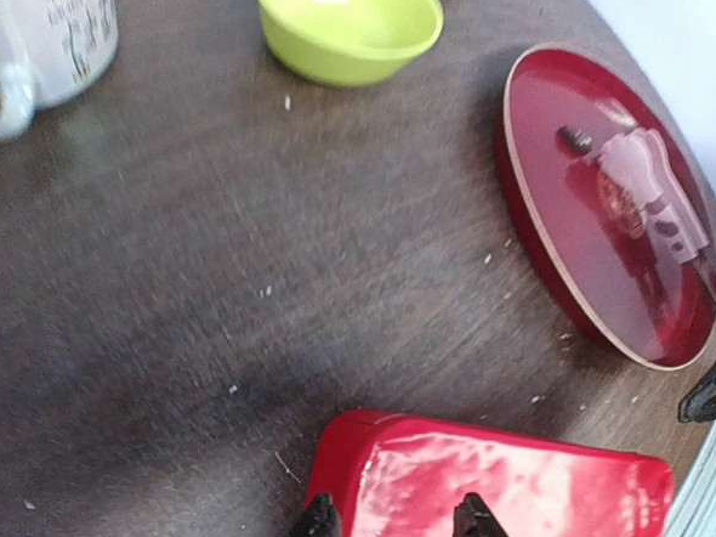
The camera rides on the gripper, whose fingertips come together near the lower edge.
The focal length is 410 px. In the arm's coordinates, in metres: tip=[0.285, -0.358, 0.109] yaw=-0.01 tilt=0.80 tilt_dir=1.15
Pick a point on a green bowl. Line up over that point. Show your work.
Green bowl: at (388, 32)
Spot straight below the gripper: (360, 491)
Error right in the image: about 0.017 m
Error up in the image: about 0.260 m
Image right, in the arm's axes = (cos(yaw), sin(yaw)) = (cos(-0.01), sin(-0.01)) = (1.000, -0.010)
Image up, in the arm's axes = (-sin(yaw), cos(yaw)) = (0.010, 1.000)
Move = error right * image right + error up * image up = 0.017 * (1.000, -0.010) + 0.260 * (0.010, 1.000) = (0.020, 0.260) m
Goal = tip + move = (0.285, -0.358) + (0.020, 0.260) = (0.305, -0.098) m
Length of the move = sqrt(0.020^2 + 0.260^2) = 0.261 m
Lined up before moving (within 0.02 m)? 0.261 >= 0.02, so no
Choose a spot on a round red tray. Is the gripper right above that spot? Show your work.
Round red tray: at (613, 278)
Spot straight below the gripper: (360, 491)
Error right in the image: about 0.219 m
Error up in the image: about 0.124 m
Image right, in the arm's axes = (cos(yaw), sin(yaw)) = (cos(-0.01), sin(-0.01)) = (1.000, -0.010)
Image up, in the arm's axes = (-sin(yaw), cos(yaw)) = (0.010, 1.000)
Move = error right * image right + error up * image up = 0.219 * (1.000, -0.010) + 0.124 * (0.010, 1.000) = (0.220, 0.122) m
Goal = tip + move = (0.285, -0.358) + (0.220, 0.122) = (0.505, -0.236) m
Length of the move = sqrt(0.220^2 + 0.122^2) = 0.252 m
Lined up (within 0.02 m)? 0.252 >= 0.02, so no
